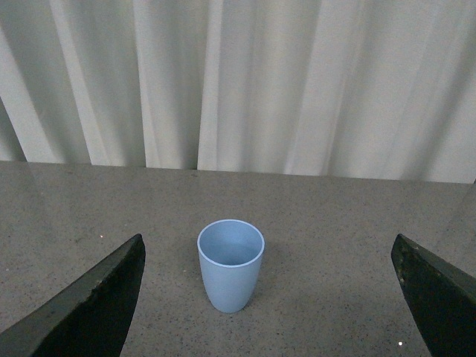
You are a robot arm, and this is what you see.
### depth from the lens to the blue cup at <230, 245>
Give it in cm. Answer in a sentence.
The camera sees the blue cup at <230, 245> at a depth of 39cm.

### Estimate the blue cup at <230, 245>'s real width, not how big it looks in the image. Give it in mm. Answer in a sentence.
The span of the blue cup at <230, 245> from edge to edge is 68mm.

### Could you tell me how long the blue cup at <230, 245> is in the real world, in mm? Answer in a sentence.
The actual length of the blue cup at <230, 245> is close to 112mm.

